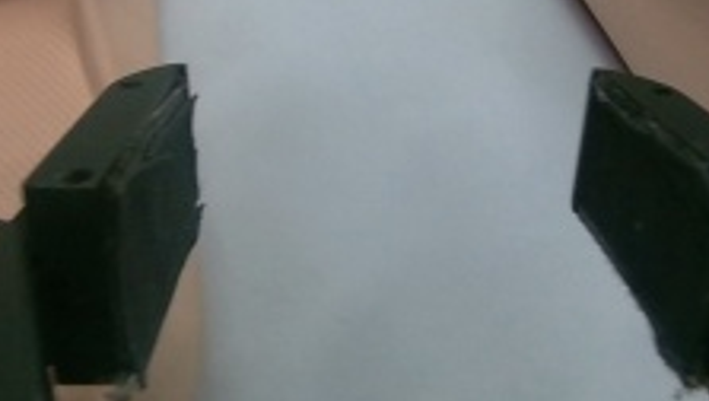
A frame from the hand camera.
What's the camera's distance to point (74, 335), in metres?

~0.078m

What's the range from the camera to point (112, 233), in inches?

~2.9in

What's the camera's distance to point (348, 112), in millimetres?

~187mm

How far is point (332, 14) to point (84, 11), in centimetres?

~7.9cm

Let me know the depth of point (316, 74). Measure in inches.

~7.6in

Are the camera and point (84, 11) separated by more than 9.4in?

no

